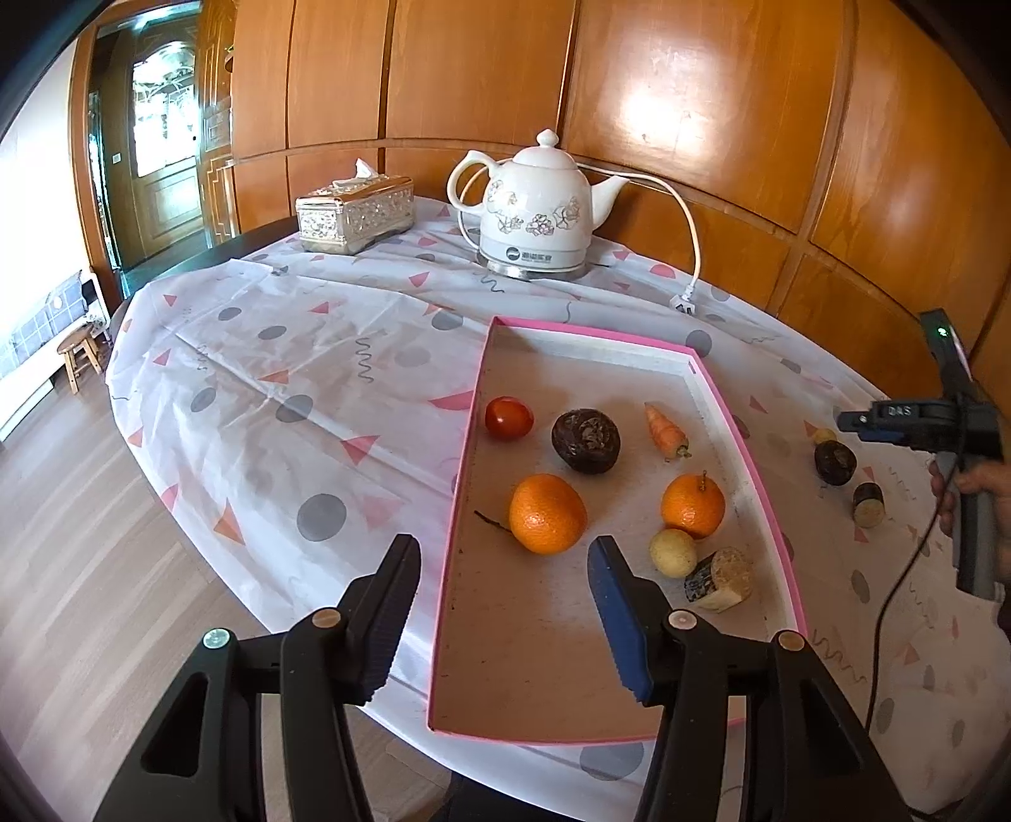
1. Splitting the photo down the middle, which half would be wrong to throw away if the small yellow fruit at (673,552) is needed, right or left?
right
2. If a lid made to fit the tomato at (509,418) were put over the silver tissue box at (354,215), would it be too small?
yes
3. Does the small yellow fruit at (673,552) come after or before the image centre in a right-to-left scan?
before
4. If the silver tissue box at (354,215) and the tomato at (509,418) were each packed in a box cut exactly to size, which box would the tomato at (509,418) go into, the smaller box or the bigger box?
the smaller box
